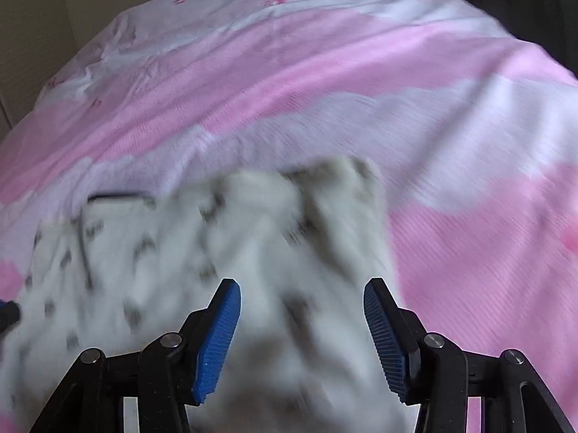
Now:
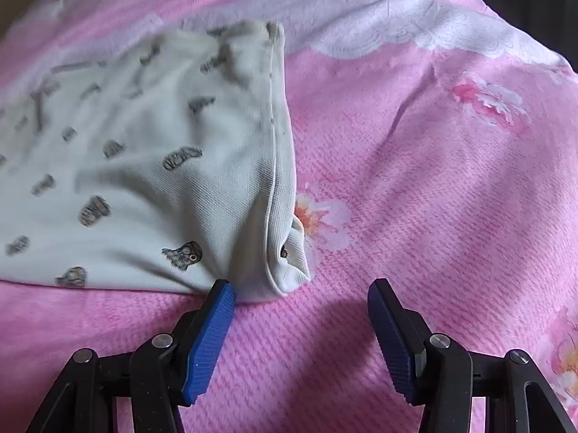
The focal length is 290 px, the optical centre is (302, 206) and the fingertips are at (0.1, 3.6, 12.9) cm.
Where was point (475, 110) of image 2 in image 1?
out of view
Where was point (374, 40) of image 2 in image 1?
[480, 174]
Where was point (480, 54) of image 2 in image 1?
out of view
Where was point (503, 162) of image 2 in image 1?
out of view
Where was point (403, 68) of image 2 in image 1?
[514, 215]
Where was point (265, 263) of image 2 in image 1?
out of view
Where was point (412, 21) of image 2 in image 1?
[508, 130]
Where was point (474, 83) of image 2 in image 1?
out of view
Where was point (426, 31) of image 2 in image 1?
[526, 145]
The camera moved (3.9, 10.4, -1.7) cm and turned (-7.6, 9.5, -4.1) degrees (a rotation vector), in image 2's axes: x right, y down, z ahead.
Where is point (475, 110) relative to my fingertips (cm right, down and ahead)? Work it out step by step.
Match in image 1: out of view, so can't triangulate
Depth by eye: about 17.3 cm
Right of the camera: about 12.4 cm
Down from the camera: about -6.9 cm
Offset = (right, down, depth) - fingertips = (12.4, -6.9, 17.3) - (0.1, 3.6, 12.9) = (12.3, -10.5, 4.4) cm
Is that point where the fingertips would close? no
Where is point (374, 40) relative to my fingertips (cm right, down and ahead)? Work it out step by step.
Match in image 1: (480, 174)
Lens distortion: too large to triangulate
Depth by eye: about 21.6 cm
Right of the camera: about 6.3 cm
Down from the camera: about -14.5 cm
Offset = (right, down, depth) - fingertips = (6.3, -14.5, 21.6) - (0.1, 3.6, 12.9) = (6.2, -18.1, 8.7) cm
Is that point where the fingertips would close? no
